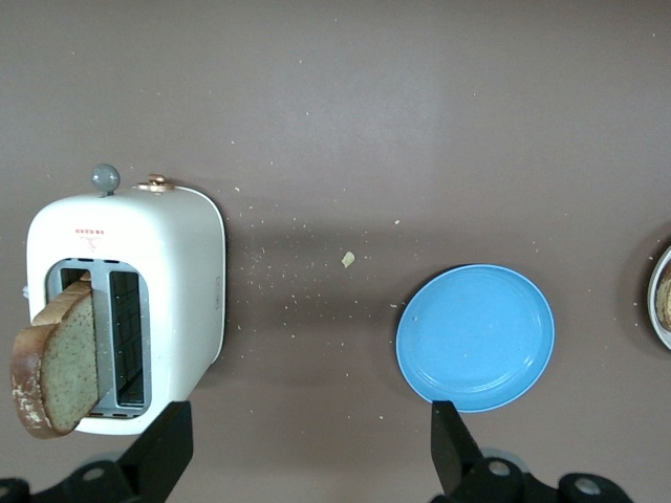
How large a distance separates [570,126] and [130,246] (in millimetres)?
487

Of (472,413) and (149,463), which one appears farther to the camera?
(472,413)

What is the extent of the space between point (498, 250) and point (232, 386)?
0.39 meters

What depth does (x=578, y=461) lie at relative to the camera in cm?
56.7

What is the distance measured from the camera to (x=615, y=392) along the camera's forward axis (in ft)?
1.79

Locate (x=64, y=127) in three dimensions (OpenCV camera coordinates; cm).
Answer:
(-31.8, -14.9, 46.7)

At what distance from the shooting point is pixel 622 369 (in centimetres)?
53.7

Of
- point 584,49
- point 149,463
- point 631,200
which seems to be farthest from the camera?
point 631,200

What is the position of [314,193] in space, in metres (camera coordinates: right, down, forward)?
(-0.030, -0.075, 0.486)

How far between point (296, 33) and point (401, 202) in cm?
22.4

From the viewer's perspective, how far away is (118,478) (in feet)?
0.33

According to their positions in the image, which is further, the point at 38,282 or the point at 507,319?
the point at 507,319

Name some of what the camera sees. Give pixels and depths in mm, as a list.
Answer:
- white toaster (179, 292): 360 mm

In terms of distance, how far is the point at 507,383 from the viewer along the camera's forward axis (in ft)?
1.73

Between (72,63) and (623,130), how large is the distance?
63.7 cm

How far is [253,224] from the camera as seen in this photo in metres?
0.49

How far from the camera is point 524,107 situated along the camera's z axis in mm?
467

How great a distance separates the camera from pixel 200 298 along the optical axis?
16.12 inches
